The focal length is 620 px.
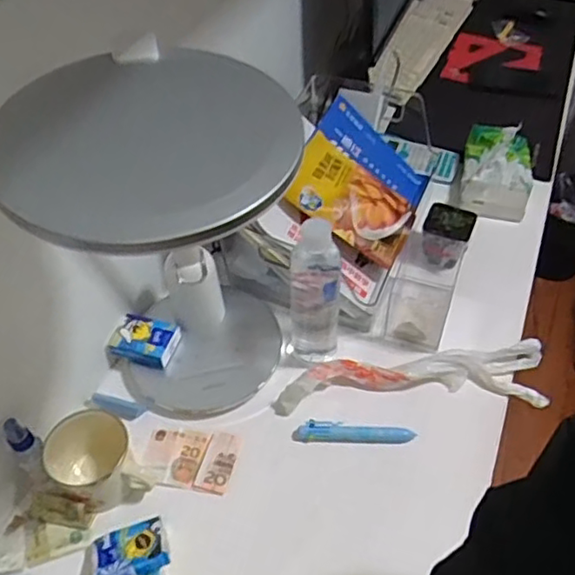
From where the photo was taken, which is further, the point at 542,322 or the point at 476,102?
the point at 542,322

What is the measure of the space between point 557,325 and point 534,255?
879mm

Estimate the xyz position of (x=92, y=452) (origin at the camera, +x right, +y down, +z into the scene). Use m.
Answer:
(-0.230, 0.196, 0.748)

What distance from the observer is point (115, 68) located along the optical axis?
45.5 centimetres

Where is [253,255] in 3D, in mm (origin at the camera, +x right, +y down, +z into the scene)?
(-46, -45, 863)

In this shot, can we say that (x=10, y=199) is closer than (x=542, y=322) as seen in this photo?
Yes

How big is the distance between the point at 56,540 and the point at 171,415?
18.1 centimetres

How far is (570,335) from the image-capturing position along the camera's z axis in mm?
1898

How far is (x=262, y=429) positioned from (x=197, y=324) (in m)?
0.174

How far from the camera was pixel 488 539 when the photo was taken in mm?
402

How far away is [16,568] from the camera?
2.151 ft

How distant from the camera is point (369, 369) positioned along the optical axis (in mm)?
774

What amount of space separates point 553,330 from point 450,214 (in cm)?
119.5

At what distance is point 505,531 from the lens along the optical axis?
0.386 meters

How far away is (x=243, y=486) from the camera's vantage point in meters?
0.713

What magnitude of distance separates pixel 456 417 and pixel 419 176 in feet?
1.339

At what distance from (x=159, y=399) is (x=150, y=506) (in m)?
0.135

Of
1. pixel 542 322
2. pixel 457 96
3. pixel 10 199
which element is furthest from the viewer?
pixel 542 322

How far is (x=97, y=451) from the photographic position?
74.9cm

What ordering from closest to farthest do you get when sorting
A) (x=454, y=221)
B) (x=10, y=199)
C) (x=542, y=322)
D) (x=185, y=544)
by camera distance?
(x=10, y=199) < (x=185, y=544) < (x=454, y=221) < (x=542, y=322)

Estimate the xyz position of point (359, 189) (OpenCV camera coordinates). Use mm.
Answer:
(101, -137, 867)

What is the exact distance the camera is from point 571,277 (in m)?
2.009

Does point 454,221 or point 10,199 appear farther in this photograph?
point 454,221
